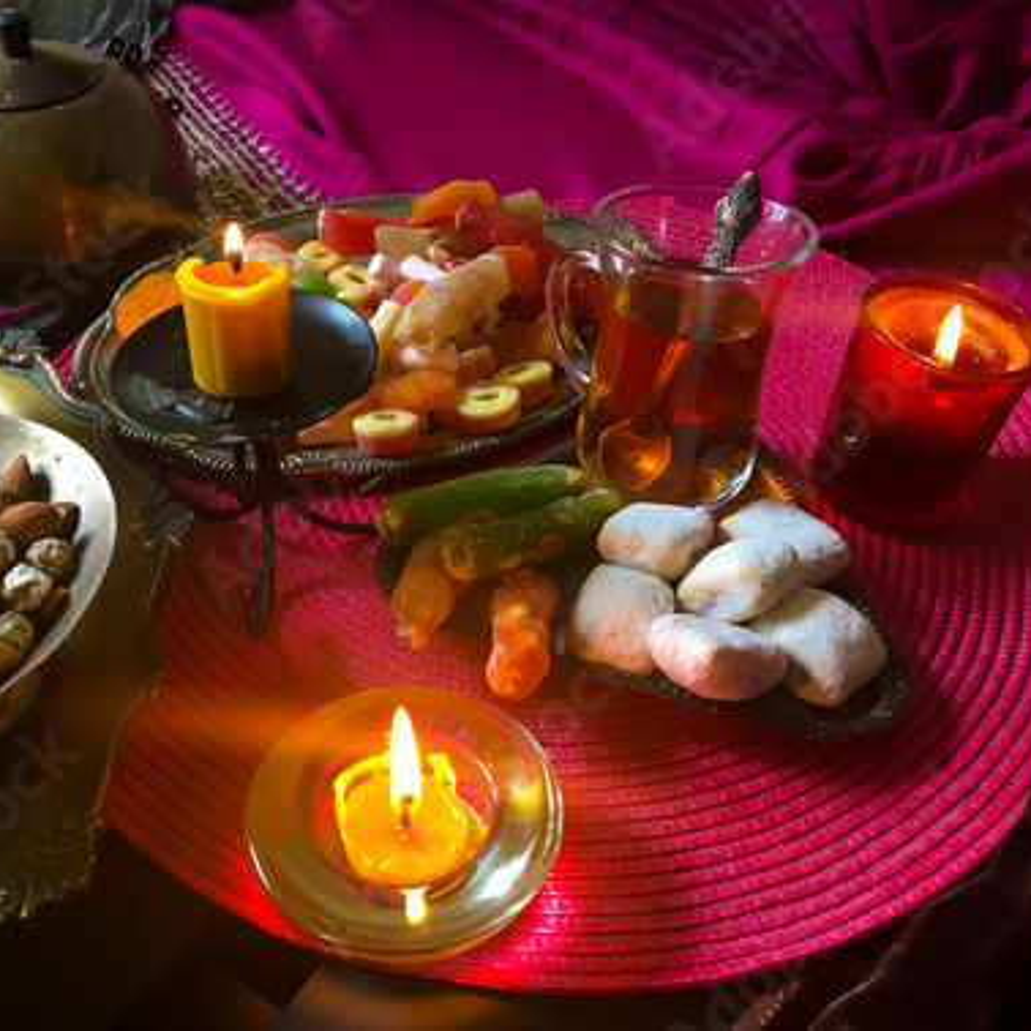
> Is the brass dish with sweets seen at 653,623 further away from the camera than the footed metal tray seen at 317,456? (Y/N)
N
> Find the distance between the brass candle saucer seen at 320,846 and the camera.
16.2 inches
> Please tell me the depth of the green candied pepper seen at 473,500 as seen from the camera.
19.6 inches
